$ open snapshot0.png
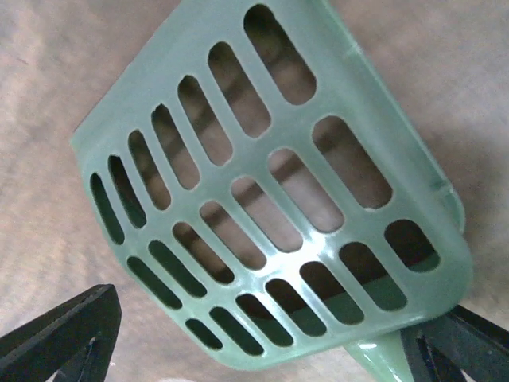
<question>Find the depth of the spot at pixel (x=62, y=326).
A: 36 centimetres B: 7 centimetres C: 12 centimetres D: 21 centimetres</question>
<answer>B</answer>
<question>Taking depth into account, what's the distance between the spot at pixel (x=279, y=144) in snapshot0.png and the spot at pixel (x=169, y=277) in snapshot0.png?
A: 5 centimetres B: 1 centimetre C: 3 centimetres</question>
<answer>A</answer>
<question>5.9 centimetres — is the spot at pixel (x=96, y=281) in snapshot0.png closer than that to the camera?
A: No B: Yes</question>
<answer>A</answer>
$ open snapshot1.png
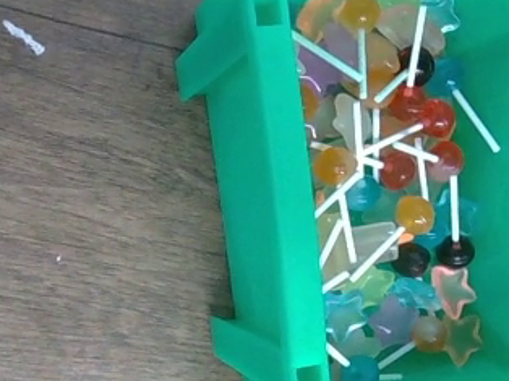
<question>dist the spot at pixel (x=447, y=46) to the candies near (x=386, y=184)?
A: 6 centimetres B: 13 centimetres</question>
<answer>A</answer>
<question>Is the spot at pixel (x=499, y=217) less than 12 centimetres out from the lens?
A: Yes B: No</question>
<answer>B</answer>
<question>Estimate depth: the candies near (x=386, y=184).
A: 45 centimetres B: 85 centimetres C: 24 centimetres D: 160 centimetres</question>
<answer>C</answer>
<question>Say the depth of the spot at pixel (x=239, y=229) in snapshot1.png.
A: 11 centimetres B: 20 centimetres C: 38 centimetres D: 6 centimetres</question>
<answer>B</answer>
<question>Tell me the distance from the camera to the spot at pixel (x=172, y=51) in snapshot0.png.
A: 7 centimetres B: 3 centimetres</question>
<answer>A</answer>
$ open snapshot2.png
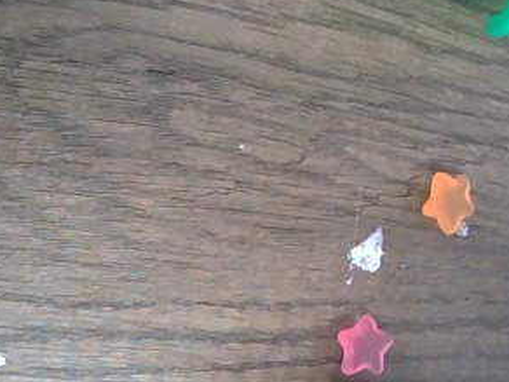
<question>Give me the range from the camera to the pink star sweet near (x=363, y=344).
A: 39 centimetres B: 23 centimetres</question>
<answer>B</answer>
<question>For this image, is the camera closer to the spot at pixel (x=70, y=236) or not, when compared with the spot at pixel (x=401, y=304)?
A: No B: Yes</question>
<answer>B</answer>
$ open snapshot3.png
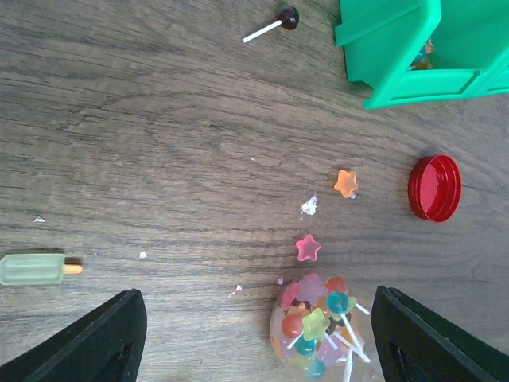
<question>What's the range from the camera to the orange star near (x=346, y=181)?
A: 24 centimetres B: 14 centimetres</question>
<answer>A</answer>
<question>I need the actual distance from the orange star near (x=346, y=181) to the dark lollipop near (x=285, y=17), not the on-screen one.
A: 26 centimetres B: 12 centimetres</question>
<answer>B</answer>
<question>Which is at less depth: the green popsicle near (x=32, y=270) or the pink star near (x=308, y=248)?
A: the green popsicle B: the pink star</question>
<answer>A</answer>
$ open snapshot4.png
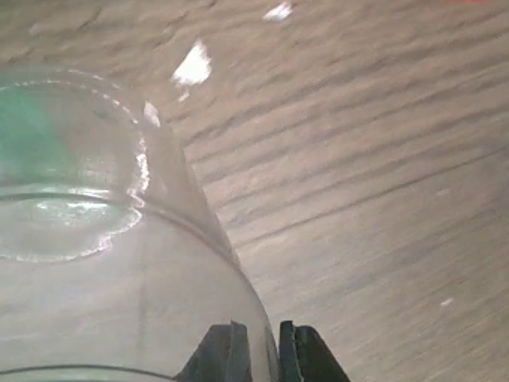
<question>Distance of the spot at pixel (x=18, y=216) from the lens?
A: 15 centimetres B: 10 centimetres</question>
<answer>A</answer>
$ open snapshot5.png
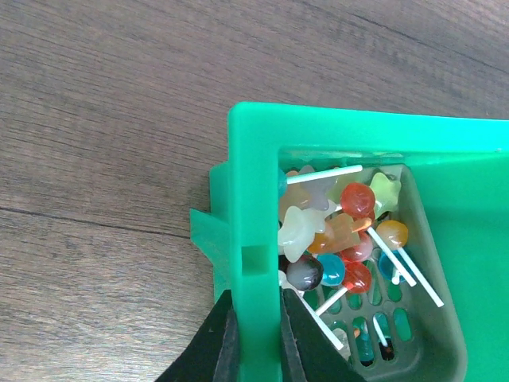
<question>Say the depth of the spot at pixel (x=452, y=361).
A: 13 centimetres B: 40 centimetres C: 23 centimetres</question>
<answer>A</answer>
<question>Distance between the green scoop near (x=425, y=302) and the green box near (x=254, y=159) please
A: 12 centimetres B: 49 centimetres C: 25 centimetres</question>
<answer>A</answer>
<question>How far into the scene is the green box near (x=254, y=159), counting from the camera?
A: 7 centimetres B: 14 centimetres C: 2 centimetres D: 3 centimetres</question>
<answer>A</answer>
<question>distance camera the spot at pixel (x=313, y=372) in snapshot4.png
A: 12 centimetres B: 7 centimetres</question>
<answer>B</answer>
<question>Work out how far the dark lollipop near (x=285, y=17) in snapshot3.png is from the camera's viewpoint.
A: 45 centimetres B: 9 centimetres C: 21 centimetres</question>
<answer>C</answer>
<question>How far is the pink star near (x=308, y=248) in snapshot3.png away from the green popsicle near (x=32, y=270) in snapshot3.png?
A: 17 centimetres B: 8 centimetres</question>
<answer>A</answer>
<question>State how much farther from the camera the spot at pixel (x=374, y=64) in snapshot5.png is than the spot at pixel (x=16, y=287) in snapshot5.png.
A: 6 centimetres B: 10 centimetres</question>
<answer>A</answer>
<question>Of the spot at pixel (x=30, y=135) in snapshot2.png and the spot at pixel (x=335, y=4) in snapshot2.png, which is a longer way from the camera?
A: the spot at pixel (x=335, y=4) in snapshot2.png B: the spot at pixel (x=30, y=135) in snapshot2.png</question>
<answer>A</answer>
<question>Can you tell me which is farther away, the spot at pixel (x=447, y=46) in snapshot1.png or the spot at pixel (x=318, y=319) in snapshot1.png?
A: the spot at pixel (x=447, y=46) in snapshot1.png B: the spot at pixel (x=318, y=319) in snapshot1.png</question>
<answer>A</answer>
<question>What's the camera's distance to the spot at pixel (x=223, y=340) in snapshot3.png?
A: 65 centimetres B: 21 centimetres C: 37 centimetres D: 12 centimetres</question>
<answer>B</answer>
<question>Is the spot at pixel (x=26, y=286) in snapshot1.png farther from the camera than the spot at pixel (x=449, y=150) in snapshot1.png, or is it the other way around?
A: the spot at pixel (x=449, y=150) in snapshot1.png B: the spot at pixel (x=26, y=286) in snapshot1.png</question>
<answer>A</answer>
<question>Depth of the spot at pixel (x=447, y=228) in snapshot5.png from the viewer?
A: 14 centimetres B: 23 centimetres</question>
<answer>A</answer>
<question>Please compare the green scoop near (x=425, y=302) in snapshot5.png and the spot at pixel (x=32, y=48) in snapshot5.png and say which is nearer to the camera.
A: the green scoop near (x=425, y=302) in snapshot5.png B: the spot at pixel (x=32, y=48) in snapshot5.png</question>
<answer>B</answer>
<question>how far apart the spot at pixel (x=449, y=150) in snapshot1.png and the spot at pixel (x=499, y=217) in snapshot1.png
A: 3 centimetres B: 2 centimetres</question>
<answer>A</answer>
